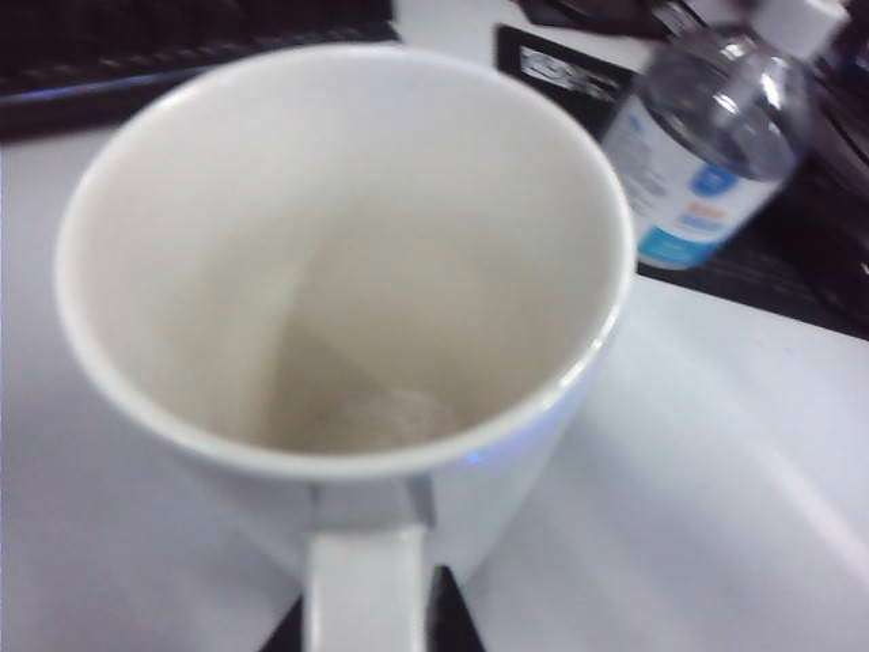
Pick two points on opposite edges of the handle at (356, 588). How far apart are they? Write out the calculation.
Real size ≈ 1.4 cm
Edge pixels: (306, 588), (425, 588)
Size in the image = 425 - 306 = 119 px
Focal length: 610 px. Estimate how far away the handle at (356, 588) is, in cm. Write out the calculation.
Depth = focal length * real size / size in the image = 610 * 1.4 / 119 = 7.2 cm
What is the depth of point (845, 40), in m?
0.401
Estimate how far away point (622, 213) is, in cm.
9.8
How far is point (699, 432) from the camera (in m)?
0.263
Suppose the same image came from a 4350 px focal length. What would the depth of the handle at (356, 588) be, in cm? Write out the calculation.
Depth = focal length * real size / size in the image = 4350 * 1.4 / 119 = 51.2 cm
